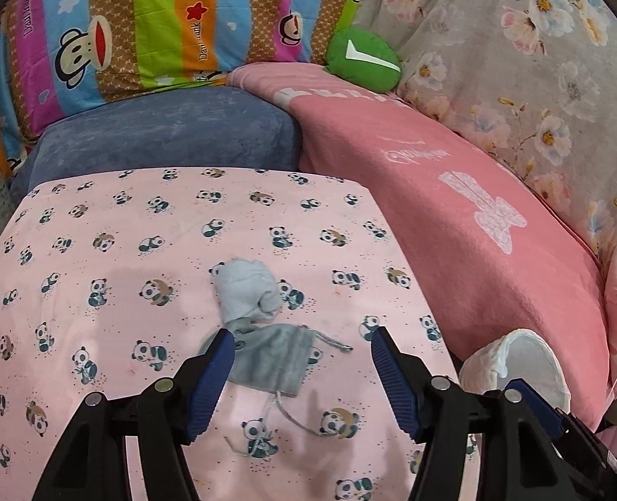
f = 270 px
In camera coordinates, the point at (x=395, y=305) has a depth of 29.7 cm.
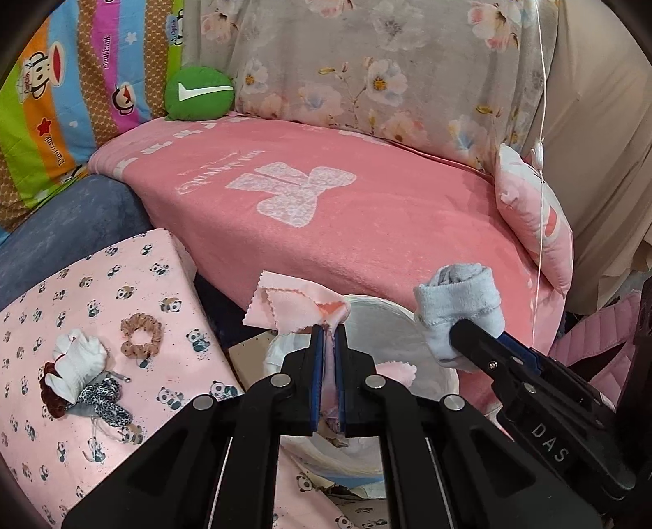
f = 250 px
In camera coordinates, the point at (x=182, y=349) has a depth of 27.7 cm.
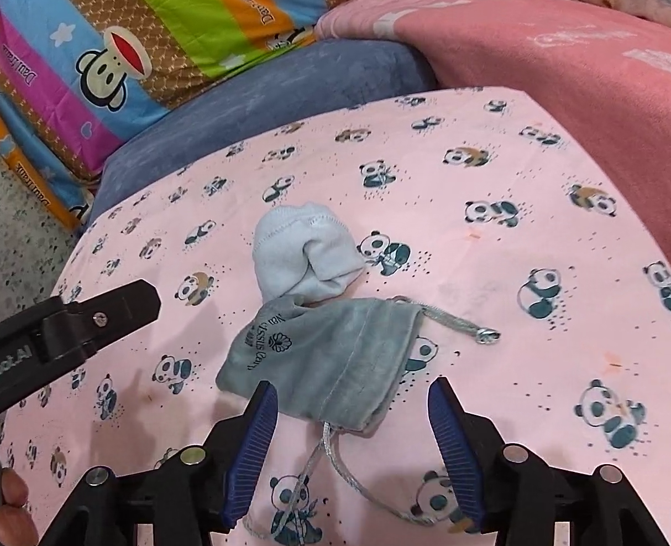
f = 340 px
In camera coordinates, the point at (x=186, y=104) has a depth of 75.5 cm.
